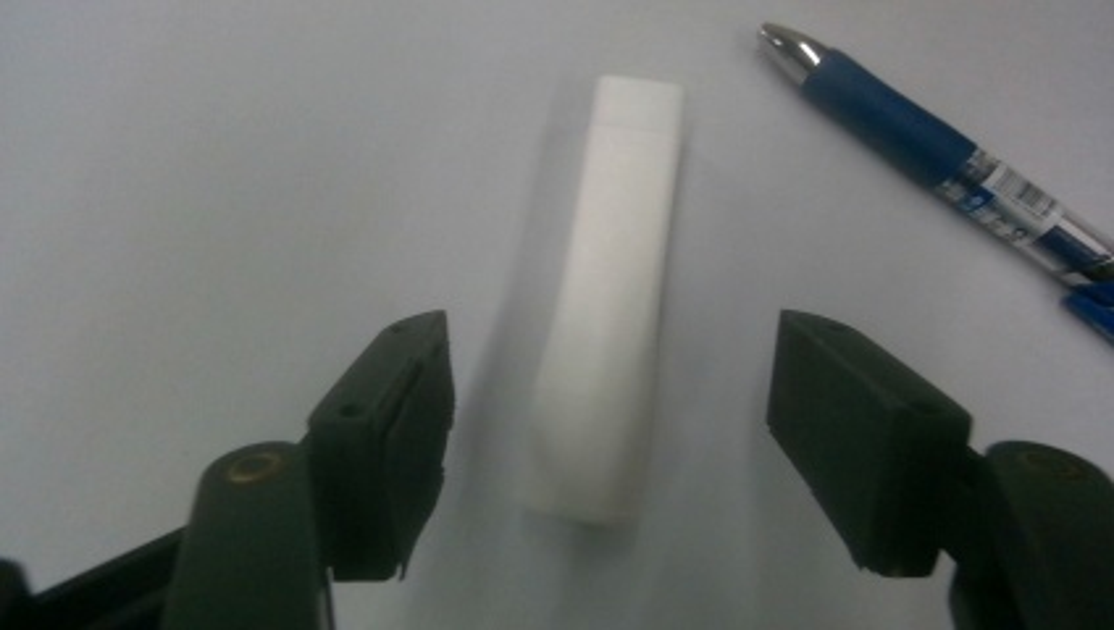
- In a horizontally mirrored copy of this shot, the white eraser stick seen at (592, 387) sits on which side of the blue pen seen at (934, 153), left or right?
- Right
- To blur out the blue pen seen at (934, 153) for privacy, which half of the image can stay sharp, left or right?
- Left
